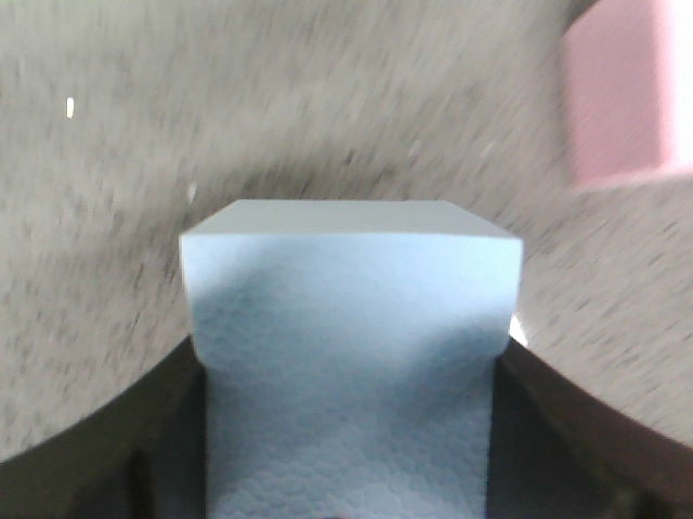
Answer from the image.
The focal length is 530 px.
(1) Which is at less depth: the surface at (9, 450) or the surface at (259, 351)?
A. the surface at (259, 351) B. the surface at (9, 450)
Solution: A. the surface at (259, 351)
